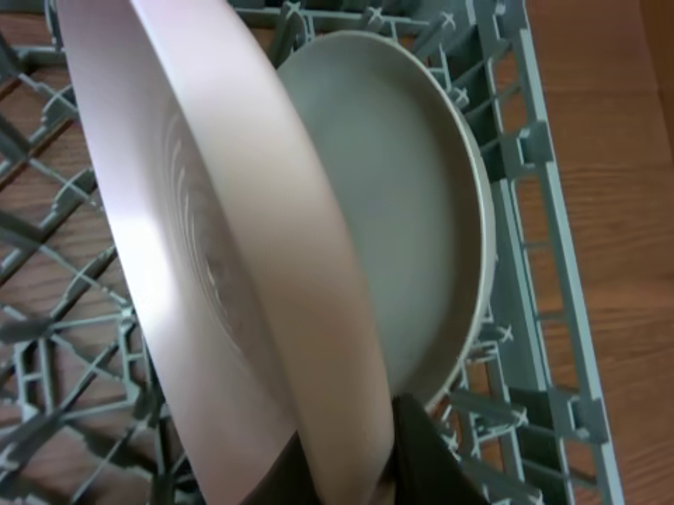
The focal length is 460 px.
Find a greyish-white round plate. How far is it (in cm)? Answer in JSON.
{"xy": [391, 135], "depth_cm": 18.9}
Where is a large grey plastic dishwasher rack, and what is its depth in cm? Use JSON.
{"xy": [544, 414], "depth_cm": 33.4}
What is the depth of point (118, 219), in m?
0.196
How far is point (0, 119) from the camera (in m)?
0.225
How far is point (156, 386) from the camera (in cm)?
27.5
